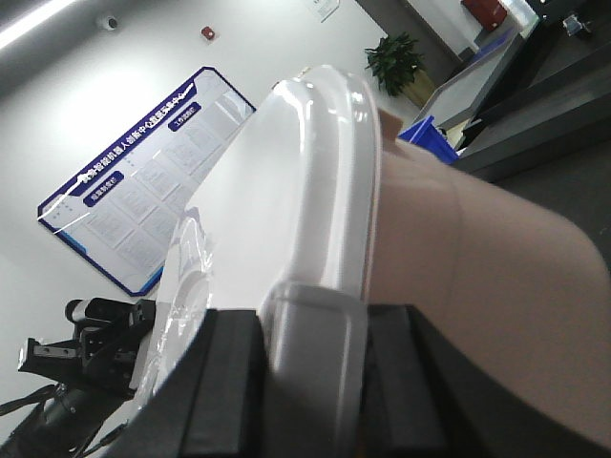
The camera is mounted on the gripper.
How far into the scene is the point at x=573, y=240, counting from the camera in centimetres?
16.2 cm

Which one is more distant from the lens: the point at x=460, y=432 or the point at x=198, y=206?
the point at x=198, y=206

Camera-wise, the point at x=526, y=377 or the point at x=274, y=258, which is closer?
the point at x=274, y=258

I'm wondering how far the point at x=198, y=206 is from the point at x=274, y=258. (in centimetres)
10.8 cm

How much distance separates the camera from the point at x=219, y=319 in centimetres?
9.9 cm

